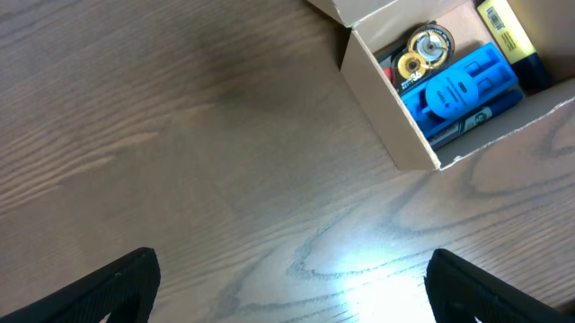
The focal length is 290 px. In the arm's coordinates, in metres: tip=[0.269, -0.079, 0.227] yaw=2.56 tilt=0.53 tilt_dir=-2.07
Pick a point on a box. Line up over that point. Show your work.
Box: at (380, 19)
Where the gripper would land: (298, 207)
Error right in the picture ≈ 0.070 m
Error up in the picture ≈ 0.168 m
Picture right, in the arm's axes = (cos(yaw), sin(yaw)) = (cos(2.56), sin(2.56)) = (-0.836, 0.549)
Picture up, in the arm's axes = (-sin(yaw), cos(yaw)) = (-0.549, -0.836)
Move = error right × picture right + error up × picture up = 0.070 × (-0.836, 0.549) + 0.168 × (-0.549, -0.836) = (-0.151, -0.102) m
New position = tip + move = (0.269, -0.079) + (-0.151, -0.102) = (0.118, -0.181) m
Distance to move = √((-0.151)² + (-0.102)²) = 0.182 m
Lined up to begin with (within 0.02 m)? 0.182 ≥ 0.02, so no
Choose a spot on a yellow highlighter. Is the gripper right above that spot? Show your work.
Yellow highlighter: at (501, 21)
Where the gripper would land: (298, 207)
Error right in the picture ≈ 0.215 m
Error up in the picture ≈ 0.201 m
Picture right, in the arm's axes = (cos(yaw), sin(yaw)) = (cos(2.56), sin(2.56)) = (-0.836, 0.549)
Picture up, in the arm's axes = (-sin(yaw), cos(yaw)) = (-0.549, -0.836)
Move = error right × picture right + error up × picture up = 0.215 × (-0.836, 0.549) + 0.201 × (-0.549, -0.836) = (-0.290, -0.050) m
New position = tip + move = (0.269, -0.079) + (-0.290, -0.050) = (-0.021, -0.129) m
Distance to move = √((-0.290)² + (-0.050)²) = 0.294 m
Lined up (within 0.02 m)? 0.294 ≥ 0.02, so no
